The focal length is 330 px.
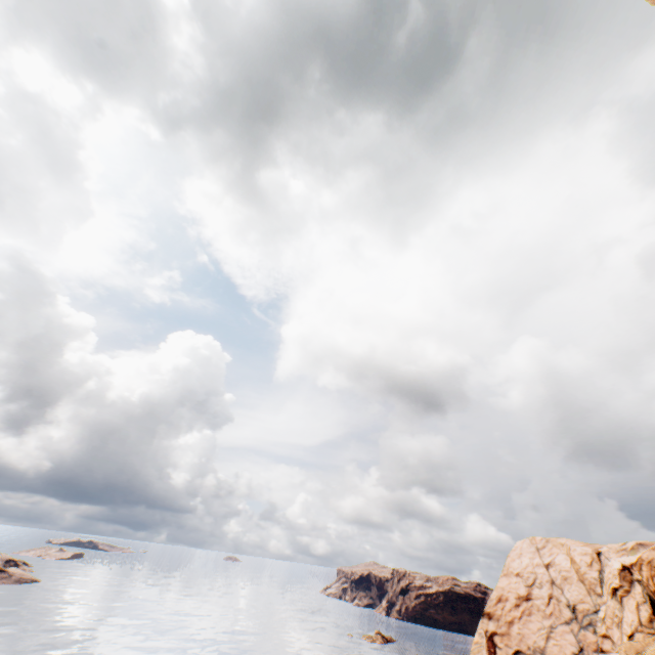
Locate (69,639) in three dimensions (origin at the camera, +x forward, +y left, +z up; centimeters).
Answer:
(5944, 4690, -5656)

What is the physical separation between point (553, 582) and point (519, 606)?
9.40 m

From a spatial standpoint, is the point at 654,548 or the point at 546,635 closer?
the point at 654,548

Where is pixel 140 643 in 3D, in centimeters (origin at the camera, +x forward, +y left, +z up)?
(6238, 3557, -6013)

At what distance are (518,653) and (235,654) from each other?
58.5 metres

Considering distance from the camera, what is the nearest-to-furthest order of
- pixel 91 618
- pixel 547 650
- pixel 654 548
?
pixel 654 548, pixel 547 650, pixel 91 618

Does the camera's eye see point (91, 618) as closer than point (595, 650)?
No

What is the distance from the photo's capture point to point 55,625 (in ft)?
214

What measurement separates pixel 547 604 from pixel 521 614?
614cm

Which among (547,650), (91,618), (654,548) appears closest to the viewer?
(654,548)

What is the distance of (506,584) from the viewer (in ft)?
261

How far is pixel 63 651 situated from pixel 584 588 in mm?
97170

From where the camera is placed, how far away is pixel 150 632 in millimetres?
68875

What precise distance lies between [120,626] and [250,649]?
28.7m

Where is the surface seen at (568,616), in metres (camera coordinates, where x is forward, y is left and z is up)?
(67.38, -49.58, -59.48)

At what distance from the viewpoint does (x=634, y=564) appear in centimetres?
5181

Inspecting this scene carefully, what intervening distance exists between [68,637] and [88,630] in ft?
18.5

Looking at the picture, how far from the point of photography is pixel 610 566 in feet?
194

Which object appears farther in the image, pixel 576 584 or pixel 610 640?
pixel 576 584

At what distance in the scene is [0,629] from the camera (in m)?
59.2

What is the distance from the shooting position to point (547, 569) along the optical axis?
76.2m

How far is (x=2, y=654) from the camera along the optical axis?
4984 cm

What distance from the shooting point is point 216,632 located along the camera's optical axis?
7525 cm
